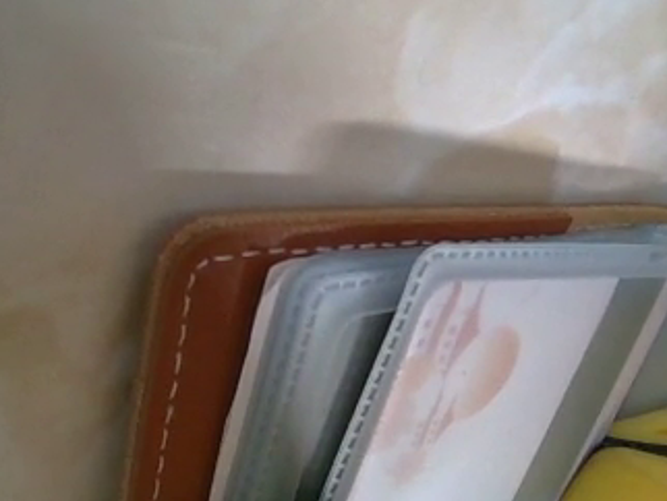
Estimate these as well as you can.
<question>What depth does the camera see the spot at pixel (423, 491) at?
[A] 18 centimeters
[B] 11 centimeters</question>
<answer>[B] 11 centimeters</answer>
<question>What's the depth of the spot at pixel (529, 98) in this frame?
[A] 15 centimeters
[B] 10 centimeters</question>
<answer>[B] 10 centimeters</answer>
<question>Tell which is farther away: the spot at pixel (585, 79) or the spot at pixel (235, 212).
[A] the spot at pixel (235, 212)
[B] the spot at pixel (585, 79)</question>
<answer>[B] the spot at pixel (585, 79)</answer>
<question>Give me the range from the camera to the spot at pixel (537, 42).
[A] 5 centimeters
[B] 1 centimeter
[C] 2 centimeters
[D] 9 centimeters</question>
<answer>[D] 9 centimeters</answer>
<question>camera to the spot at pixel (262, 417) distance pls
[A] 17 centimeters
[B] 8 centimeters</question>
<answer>[B] 8 centimeters</answer>
